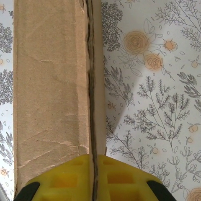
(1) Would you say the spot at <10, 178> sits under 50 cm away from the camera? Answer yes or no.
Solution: yes
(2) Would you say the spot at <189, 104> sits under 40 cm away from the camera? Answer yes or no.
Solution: yes
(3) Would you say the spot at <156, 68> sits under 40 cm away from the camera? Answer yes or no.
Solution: yes
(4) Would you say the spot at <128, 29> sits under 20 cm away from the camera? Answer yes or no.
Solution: no
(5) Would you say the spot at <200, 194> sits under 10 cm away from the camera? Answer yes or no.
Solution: no
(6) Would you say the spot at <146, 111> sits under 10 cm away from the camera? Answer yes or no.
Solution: no
